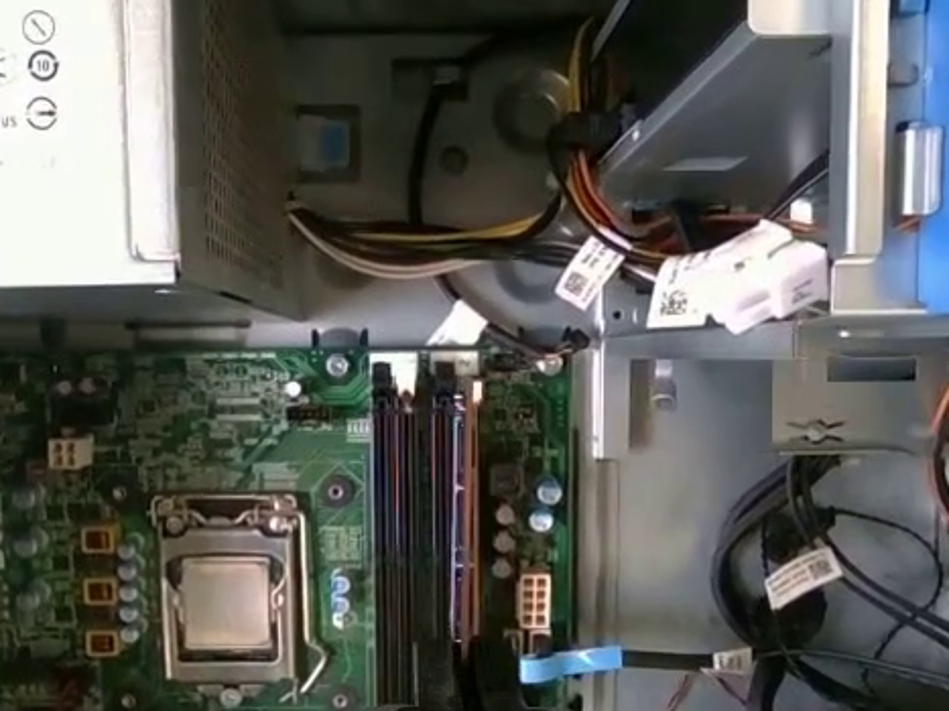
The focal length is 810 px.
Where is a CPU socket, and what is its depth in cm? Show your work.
Position in the image: (232, 551)
Edges: (231, 496), (246, 682)
Size in pixels = √((246 − 231)² + (682 − 496)²) = 187 px
Actual size ≈ 6.6 cm
Depth = focal length × actual size ÷ size in pixels = 810 × 6.6 ÷ 187 = 28.6 cm
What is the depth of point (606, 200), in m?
0.244
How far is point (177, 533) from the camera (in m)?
0.277
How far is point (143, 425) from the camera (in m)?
0.278
